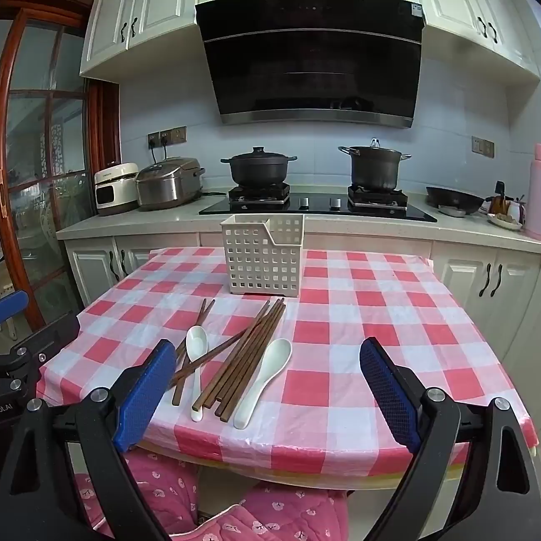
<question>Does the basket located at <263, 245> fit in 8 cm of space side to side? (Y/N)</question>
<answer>N.</answer>
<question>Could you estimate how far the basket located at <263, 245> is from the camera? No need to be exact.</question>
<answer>46 cm.</answer>
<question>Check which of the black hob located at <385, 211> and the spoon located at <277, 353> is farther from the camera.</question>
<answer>The black hob.</answer>
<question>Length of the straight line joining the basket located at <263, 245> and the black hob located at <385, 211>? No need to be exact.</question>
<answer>56 cm.</answer>
